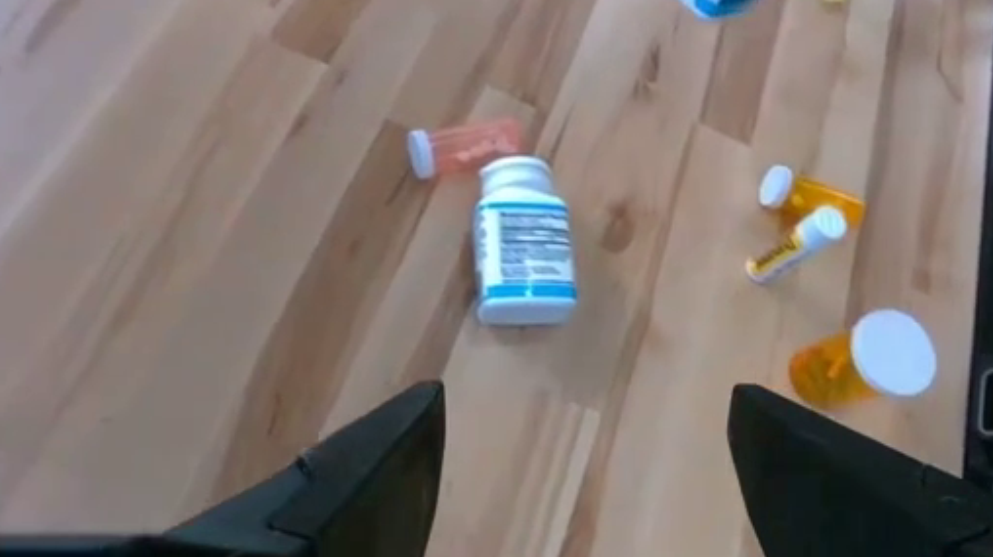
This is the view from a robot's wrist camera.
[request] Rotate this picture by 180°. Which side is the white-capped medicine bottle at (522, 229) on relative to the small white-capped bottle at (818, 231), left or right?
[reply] right
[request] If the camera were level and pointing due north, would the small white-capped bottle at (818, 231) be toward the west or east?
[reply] east
